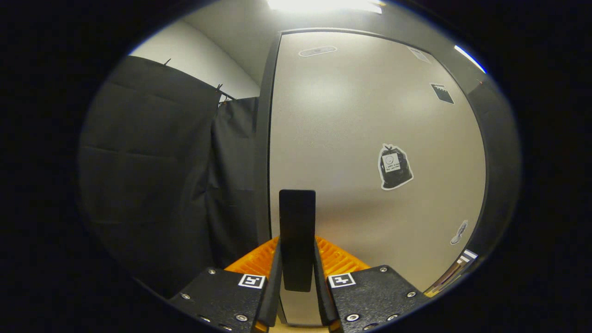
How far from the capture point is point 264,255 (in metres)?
0.10

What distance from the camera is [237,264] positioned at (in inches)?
3.09

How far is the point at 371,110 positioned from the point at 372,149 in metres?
0.06

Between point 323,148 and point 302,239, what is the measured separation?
104mm

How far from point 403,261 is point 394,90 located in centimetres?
26.3

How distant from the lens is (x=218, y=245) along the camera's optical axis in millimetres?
761

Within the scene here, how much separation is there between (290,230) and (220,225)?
886 millimetres

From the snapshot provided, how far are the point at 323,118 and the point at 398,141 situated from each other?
0.302 feet

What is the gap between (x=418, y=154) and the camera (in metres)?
0.13

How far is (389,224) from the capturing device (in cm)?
13.5

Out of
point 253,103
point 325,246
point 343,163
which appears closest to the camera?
point 325,246

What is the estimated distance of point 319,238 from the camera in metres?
0.13

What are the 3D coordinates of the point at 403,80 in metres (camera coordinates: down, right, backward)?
(-0.150, 0.157, -0.135)

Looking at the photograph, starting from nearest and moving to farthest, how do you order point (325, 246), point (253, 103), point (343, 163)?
point (325, 246) → point (343, 163) → point (253, 103)

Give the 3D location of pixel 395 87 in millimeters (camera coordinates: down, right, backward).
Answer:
(-129, 134, -138)

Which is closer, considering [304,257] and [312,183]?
[304,257]

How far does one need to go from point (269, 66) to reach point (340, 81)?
0.12 m

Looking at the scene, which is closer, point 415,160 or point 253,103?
point 415,160

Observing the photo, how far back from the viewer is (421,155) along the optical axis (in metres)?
0.13

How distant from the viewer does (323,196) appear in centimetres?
15.1

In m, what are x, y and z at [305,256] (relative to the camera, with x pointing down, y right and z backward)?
(0.089, 0.008, -0.113)

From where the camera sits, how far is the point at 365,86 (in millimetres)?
147

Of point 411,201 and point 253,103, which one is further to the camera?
point 253,103
